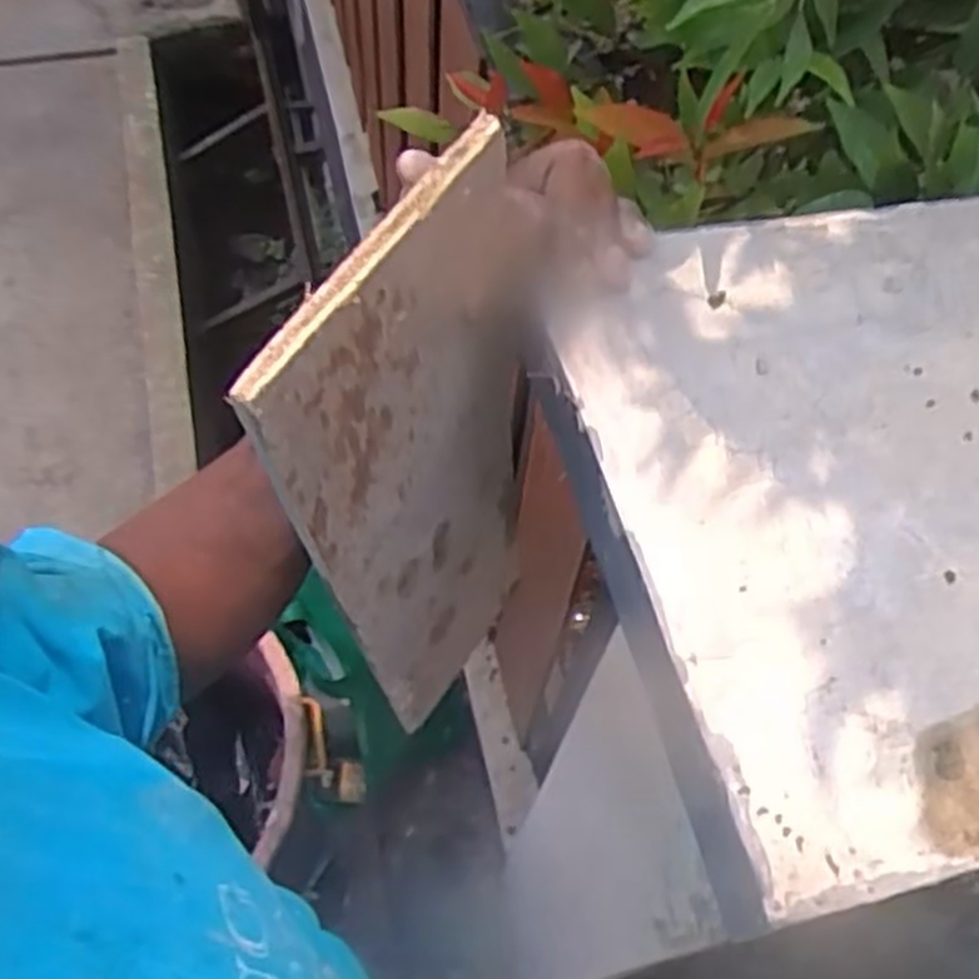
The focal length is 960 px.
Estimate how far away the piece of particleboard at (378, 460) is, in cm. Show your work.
Edges: (453, 143), (429, 716)
Physical size: about 24.8 cm
Size in the image = sqrt((453 - 429)^2 + (716 - 143)^2) = 574 px
Distance from the camera = focal length * physical size / size in the image = 960 * 24.8 / 574 = 41.5 cm
